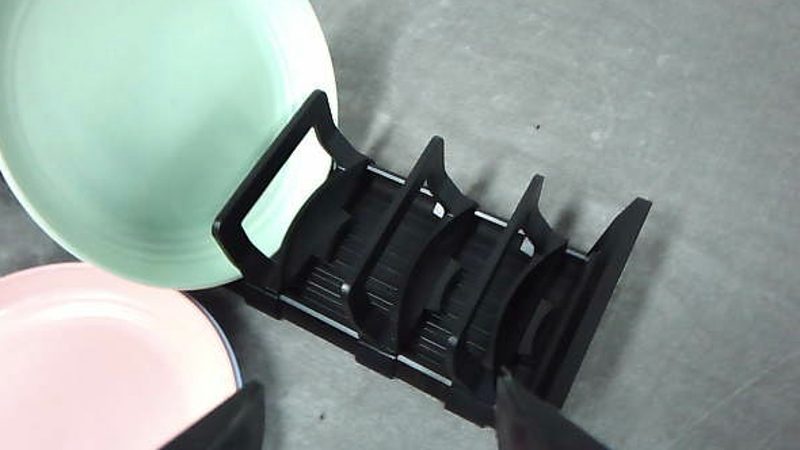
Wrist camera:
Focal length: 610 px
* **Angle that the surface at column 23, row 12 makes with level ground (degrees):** 88
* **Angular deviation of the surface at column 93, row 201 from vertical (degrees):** 27
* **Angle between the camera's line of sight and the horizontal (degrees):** 59
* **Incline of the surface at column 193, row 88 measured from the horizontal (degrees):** 59
